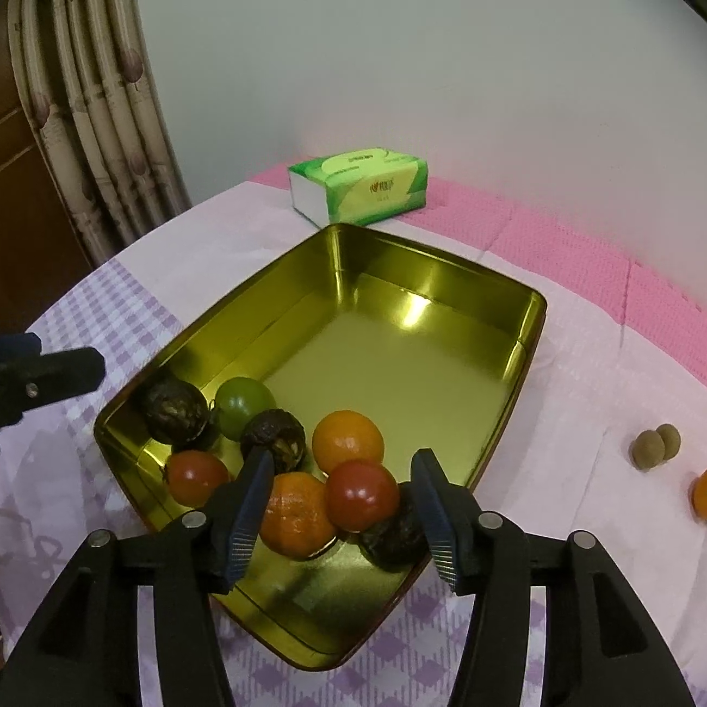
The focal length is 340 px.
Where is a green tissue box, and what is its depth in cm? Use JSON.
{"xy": [358, 185], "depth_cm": 30.2}
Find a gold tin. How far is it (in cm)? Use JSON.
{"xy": [230, 310], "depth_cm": 21.2}
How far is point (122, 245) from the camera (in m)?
0.925
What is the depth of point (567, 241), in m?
0.304
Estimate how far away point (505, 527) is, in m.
0.070
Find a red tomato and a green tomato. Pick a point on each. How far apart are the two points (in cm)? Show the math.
Red tomato: at (195, 476), depth ≈ 15.3 cm
Green tomato: at (244, 408), depth ≈ 17.3 cm
Difference across the image ≈ 4.0 cm
Depth difference = 17.3 - 15.3 = 2.0 cm
Straight-line distance = sqrt(difference across the image^2 + depth difference^2) = sqrt(4.0^2 + 2.0^2) = 4.5 cm
